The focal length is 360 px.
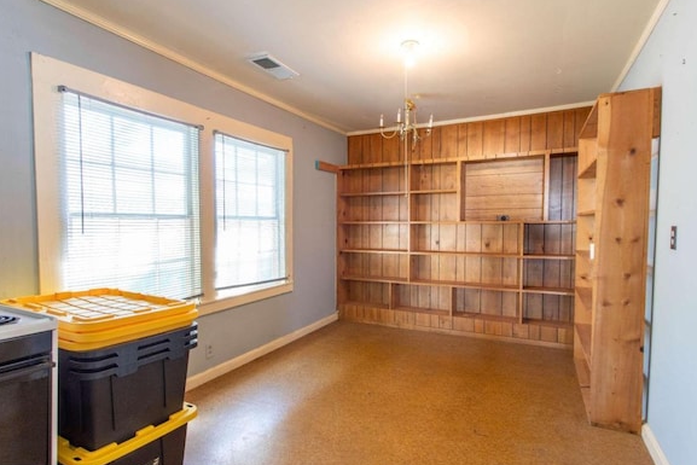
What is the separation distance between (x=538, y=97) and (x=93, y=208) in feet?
12.5

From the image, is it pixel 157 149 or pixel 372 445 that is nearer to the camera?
pixel 372 445

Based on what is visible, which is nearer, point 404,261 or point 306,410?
point 306,410

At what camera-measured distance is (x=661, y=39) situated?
6.54 feet

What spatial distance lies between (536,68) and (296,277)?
3.05 m

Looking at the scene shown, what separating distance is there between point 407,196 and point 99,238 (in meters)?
3.18

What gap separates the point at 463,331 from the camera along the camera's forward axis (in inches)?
166

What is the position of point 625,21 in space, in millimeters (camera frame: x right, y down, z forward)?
(1674, -1277, 2113)

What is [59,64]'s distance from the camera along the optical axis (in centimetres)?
208

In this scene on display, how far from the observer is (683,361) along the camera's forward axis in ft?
5.32

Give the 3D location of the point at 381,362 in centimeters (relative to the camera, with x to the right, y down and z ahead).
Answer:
(31, 124, 337)

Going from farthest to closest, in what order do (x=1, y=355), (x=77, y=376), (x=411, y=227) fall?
(x=411, y=227) > (x=77, y=376) > (x=1, y=355)

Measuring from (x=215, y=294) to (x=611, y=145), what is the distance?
3073 mm

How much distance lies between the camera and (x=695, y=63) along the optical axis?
62.0 inches

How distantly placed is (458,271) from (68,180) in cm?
383

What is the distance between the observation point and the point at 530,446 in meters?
2.07

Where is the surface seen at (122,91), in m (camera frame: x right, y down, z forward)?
(-1.46, -0.91, 2.37)

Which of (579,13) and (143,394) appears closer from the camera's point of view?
(143,394)

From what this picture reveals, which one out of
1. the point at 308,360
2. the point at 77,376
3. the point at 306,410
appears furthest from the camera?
the point at 308,360

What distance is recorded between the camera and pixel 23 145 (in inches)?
76.9

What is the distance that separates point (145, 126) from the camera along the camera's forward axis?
2.55 m

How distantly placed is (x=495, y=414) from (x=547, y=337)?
5.79 ft

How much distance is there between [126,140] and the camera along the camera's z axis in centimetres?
242
